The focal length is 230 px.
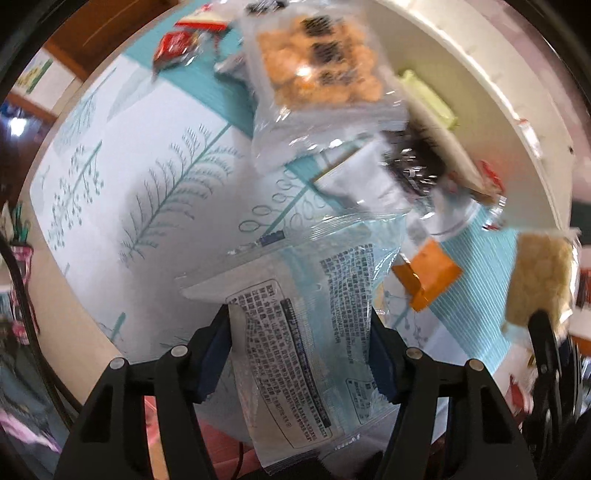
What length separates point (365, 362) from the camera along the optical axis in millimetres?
97

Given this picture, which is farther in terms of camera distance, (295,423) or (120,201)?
(120,201)

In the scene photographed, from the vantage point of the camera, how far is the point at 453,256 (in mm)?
162

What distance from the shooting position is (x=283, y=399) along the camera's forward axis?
0.095 m

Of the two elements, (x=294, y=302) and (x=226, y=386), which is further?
(x=226, y=386)

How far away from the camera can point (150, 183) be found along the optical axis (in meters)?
0.146

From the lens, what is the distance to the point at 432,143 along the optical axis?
14.3 centimetres

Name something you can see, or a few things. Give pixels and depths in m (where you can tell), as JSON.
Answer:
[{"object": "red packet", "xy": [177, 46]}, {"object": "pale blue printed snack packet", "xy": [310, 325], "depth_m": 0.096}, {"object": "white leaf-print cover", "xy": [148, 192], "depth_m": 0.146}]

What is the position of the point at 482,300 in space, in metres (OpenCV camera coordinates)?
(0.194, 0.050, 0.170)

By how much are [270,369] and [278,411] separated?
0.027m

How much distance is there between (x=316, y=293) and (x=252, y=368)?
0.046 meters

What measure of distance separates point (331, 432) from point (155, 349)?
0.472 ft

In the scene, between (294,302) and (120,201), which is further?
(120,201)

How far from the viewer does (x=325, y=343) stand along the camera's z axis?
0.097 meters

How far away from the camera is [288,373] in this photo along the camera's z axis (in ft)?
0.311

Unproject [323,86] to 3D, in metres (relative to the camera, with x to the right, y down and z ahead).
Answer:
(0.015, -0.084, 0.094)

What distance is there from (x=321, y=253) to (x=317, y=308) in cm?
2.4

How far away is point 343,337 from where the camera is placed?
98mm
